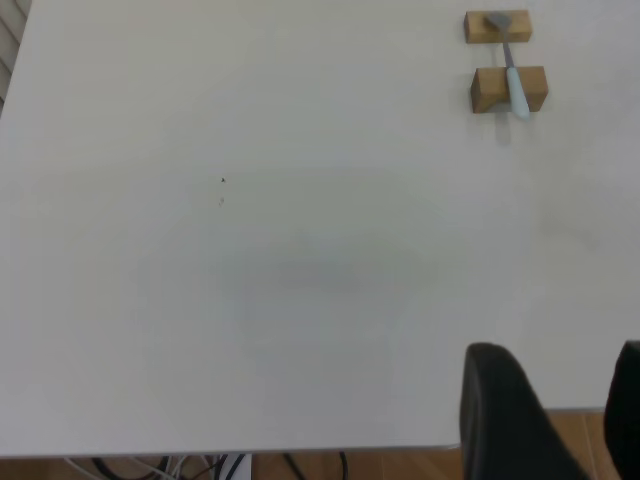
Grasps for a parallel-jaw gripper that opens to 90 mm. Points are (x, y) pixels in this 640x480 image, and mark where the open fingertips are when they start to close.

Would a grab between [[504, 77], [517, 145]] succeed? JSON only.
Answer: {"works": true}

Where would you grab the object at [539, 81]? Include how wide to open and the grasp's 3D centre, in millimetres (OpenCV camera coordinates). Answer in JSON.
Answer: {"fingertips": [[460, 86], [549, 118]], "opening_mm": 84, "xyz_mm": [160, -132, 558]}

